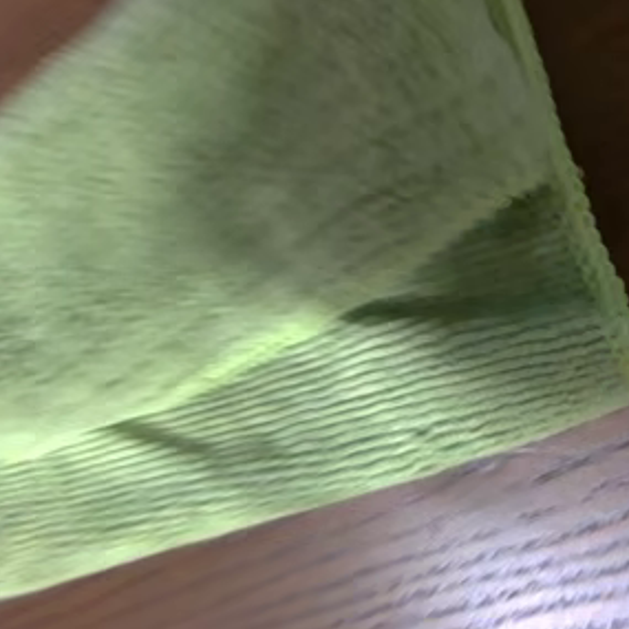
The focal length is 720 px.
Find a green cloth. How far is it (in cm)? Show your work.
Pixel: (237, 290)
Opposite edges: (62, 51), (221, 533)
Size in the image = sqrt((221 - 62)**2 + (533 - 51)**2) = 508 px
Actual size ~ 12.0 cm
Distance = focal length * actual size / size in the image = 720 * 12.0 / 508 = 17.0 cm
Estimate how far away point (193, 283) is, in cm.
16.0
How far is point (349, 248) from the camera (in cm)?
14.3
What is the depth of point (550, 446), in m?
0.130
